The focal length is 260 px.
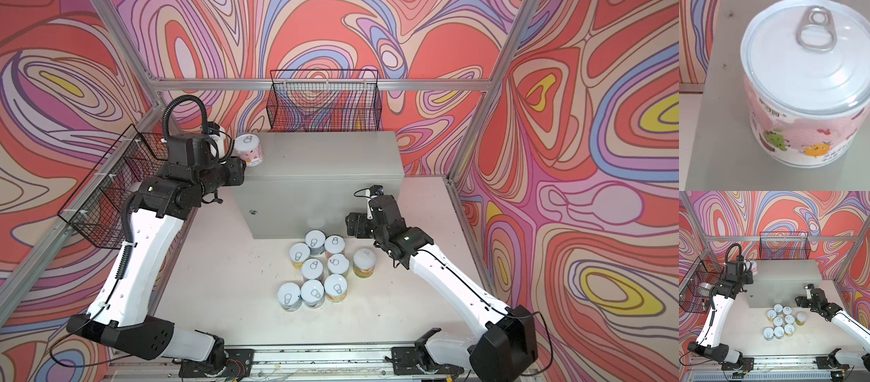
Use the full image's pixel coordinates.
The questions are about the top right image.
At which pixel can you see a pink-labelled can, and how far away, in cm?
(813, 81), 12.4 cm

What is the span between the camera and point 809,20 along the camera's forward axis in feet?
0.448

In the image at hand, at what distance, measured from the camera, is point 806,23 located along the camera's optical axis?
0.137 meters

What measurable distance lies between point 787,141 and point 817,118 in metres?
0.030

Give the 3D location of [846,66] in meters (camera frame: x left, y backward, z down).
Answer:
(-0.036, -0.127, -0.013)

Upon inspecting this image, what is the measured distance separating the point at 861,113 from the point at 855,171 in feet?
0.181

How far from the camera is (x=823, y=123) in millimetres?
120

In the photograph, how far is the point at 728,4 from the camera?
0.248 m

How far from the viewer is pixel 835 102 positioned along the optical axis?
4.68 inches

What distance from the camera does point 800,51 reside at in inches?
5.20

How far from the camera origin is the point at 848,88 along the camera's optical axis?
0.399ft

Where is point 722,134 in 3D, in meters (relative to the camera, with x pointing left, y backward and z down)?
(0.033, -0.178, 0.024)

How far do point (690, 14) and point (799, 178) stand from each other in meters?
0.433

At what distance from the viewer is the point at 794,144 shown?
14.0 centimetres

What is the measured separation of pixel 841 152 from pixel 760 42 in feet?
0.264
